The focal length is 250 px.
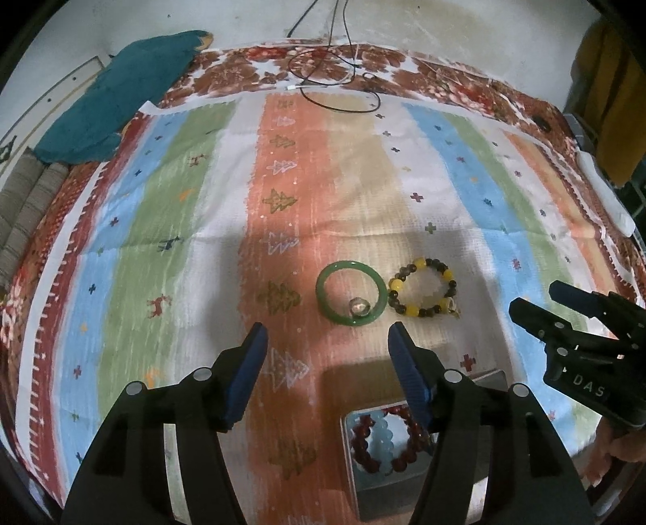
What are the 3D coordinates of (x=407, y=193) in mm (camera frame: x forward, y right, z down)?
(330, 113, -103)

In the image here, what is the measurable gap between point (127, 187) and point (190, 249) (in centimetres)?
22.1

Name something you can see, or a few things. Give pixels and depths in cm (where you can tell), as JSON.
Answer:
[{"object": "small clear ring", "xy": [360, 305]}, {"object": "striped cloth", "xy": [444, 169], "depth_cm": 37.0}]

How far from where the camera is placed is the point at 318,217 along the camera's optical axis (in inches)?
11.65

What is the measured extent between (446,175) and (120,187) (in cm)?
56.3

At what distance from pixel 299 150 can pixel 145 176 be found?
0.270 metres

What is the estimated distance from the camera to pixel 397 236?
29.3 cm

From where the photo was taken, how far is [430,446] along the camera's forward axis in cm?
17.6

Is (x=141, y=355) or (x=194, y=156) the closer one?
(x=141, y=355)

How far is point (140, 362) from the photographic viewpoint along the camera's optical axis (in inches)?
7.45

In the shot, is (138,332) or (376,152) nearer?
(138,332)

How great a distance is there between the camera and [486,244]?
295 millimetres

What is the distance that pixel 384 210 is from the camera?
31.2cm

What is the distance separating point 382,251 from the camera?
0.282 meters

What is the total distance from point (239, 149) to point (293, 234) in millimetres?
193

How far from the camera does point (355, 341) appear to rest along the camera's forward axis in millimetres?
228

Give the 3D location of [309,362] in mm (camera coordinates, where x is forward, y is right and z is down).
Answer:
(210, -16, 85)
